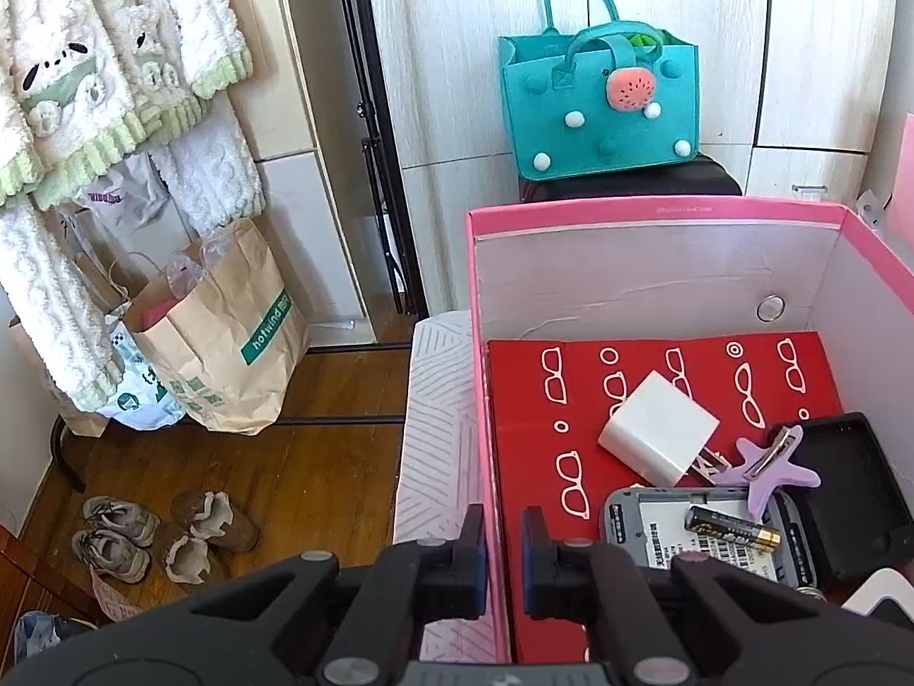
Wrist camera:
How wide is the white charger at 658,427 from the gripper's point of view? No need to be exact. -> 43 mm
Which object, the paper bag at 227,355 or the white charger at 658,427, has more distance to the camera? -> the paper bag
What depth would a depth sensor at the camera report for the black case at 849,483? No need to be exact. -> 219 mm
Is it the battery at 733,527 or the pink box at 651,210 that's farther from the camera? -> the pink box
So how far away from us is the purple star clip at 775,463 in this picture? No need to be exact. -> 219 mm
